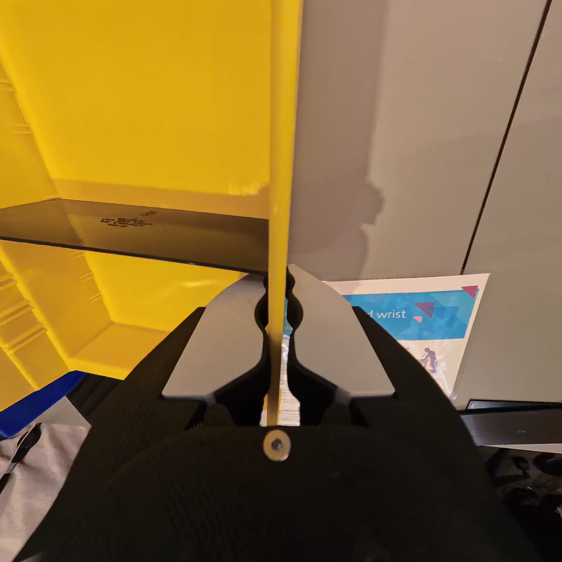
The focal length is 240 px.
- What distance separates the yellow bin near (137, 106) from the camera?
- Looks like 0.142 metres.
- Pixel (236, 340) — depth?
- 0.081 metres.
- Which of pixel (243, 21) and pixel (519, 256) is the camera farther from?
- The more distant is pixel (519, 256).
